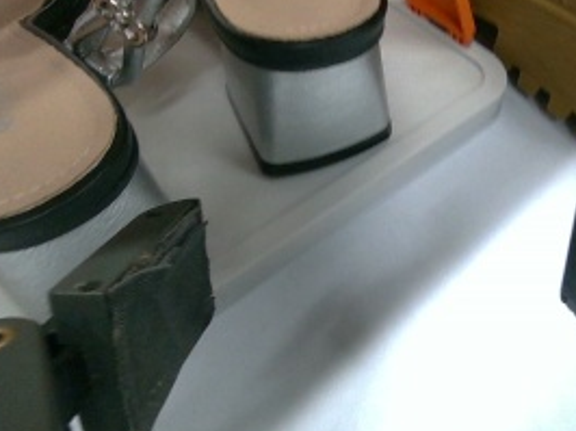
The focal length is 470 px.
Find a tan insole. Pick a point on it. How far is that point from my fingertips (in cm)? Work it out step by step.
Where the fingertips would meet: pixel (399, 242), depth ~ 11.2 cm
Tan insole: pixel (284, 7), depth ~ 13.4 cm
Forward = object depth - fingertip depth = 13.4 - 11.2 = 2.2 cm
Right of the fingertips ~ -3.1 cm
Down from the fingertips ~ -6.7 cm
Distance = sqrt(forward**2 + right**2 + down**2) = sqrt(2.2**2 + (-3.1)**2 + (-6.7)**2) = 7.7 cm
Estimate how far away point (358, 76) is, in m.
0.143
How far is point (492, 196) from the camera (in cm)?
17.9
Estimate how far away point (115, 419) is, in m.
0.073
